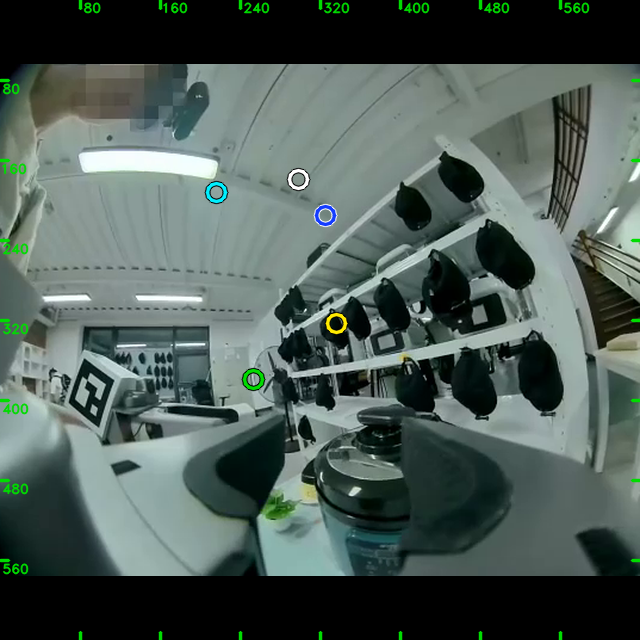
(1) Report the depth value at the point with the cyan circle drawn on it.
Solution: approx. 1.60 m
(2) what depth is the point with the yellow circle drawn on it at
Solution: approx. 1.13 m
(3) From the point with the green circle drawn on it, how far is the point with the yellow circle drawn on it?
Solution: approx. 3.63 m
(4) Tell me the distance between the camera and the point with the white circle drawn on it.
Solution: approx. 1.65 m
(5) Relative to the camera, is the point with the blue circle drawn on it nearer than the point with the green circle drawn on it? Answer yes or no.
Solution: yes
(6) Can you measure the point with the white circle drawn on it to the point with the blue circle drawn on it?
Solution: approx. 0.54 m
